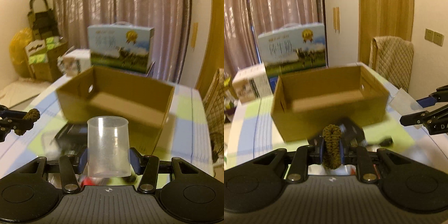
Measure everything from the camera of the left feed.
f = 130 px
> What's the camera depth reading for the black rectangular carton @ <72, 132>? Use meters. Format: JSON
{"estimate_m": 0.322}
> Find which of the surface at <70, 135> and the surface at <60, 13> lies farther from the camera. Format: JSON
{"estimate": "surface at <60, 13>"}
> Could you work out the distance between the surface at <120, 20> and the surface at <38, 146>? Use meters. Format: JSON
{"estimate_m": 1.511}
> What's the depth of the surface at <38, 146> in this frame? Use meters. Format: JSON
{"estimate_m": 0.369}
